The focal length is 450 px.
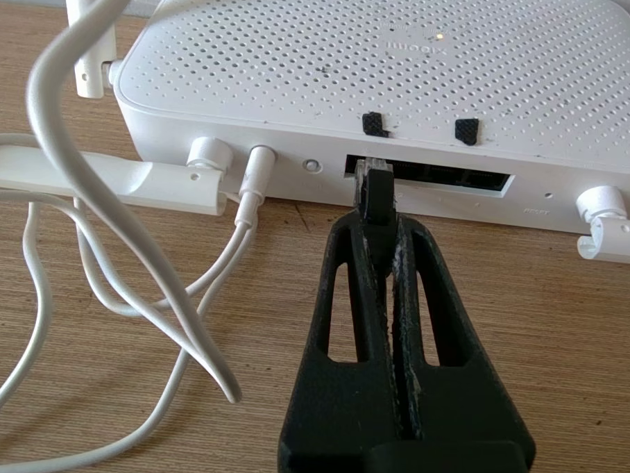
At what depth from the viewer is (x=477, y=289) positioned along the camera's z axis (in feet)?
0.524

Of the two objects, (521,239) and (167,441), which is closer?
(167,441)

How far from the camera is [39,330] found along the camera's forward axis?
0.418 ft

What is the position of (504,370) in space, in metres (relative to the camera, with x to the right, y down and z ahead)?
(0.062, 0.044, 0.142)

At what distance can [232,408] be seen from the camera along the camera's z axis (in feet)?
0.433

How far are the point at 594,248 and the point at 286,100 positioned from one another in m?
0.117

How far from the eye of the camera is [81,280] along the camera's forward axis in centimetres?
15.6

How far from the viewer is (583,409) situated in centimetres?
13.4

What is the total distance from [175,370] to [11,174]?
84 millimetres

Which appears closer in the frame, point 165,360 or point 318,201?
point 165,360

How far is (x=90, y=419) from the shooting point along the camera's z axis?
0.425ft

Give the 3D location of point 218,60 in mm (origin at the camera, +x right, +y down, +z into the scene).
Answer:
(-35, -64, 166)

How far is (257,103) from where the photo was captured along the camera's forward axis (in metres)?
0.155

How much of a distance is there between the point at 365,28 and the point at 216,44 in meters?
0.059

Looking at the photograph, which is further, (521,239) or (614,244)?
(521,239)

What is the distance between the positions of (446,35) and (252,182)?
10.4 cm

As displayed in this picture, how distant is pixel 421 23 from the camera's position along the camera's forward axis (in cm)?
18.7
